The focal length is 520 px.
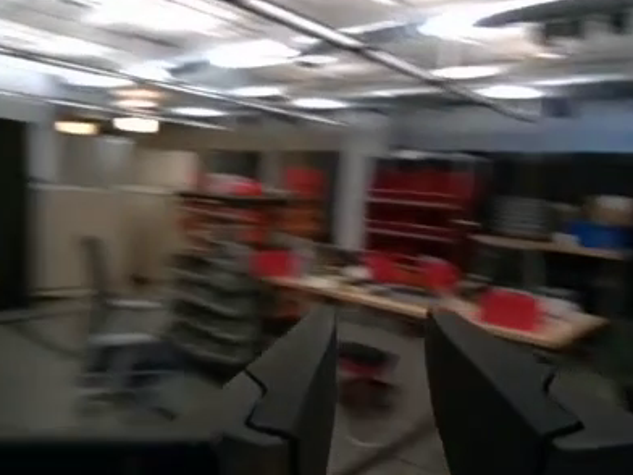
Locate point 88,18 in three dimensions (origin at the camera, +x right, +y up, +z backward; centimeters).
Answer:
(-181.3, 174.1, -425.1)

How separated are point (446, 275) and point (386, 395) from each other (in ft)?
2.957

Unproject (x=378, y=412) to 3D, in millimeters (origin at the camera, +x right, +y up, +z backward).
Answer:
(360, -1008, -2976)

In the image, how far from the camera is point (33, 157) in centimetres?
459.2

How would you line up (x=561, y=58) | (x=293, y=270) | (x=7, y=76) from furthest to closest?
(x=7, y=76), (x=561, y=58), (x=293, y=270)

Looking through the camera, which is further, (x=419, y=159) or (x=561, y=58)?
(x=419, y=159)

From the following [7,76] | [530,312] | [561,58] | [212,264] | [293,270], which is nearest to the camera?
[530,312]

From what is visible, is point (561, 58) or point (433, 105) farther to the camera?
point (433, 105)

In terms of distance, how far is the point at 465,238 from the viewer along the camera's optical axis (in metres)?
4.665

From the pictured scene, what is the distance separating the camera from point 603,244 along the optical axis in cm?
398.0

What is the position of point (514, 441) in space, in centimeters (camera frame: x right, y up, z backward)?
(2.6, -2.7, -6.7)

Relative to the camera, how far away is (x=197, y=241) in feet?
12.147

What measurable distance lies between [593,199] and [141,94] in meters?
4.333

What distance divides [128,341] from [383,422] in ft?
4.638

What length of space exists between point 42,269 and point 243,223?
2234mm

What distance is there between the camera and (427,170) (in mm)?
5022

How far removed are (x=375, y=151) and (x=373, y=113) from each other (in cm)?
41.7

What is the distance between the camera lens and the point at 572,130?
452.2cm

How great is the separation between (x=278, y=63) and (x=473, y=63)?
1.864 meters

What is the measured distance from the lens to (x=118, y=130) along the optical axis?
202.98 inches

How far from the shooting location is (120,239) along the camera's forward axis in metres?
4.997

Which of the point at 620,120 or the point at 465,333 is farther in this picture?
the point at 620,120

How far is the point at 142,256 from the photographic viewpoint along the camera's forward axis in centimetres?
510.9
